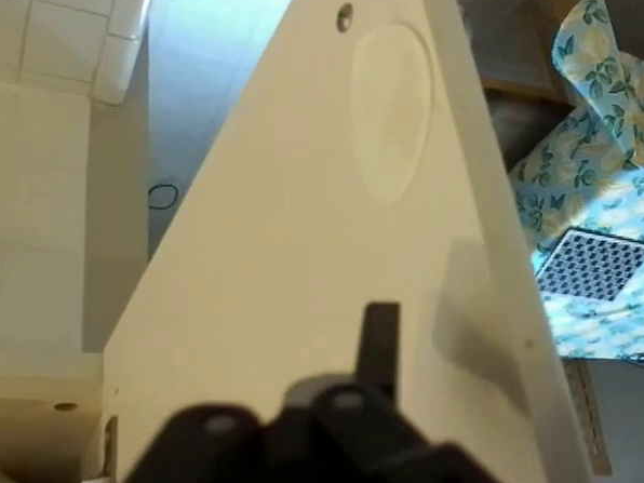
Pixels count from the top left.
**For this image, determine the depth of the surface at (500,452). Measure in m.**
0.150 m.

**Not the pixel distance, the real one: how far is the open cupboard door at pixel (294,232) from the surface at (468,178)? Measure in m.**
0.102 m.

**Checking: how far is the open cupboard door at pixel (294,232) from my camera right now? Measure in m.**
0.265 m.

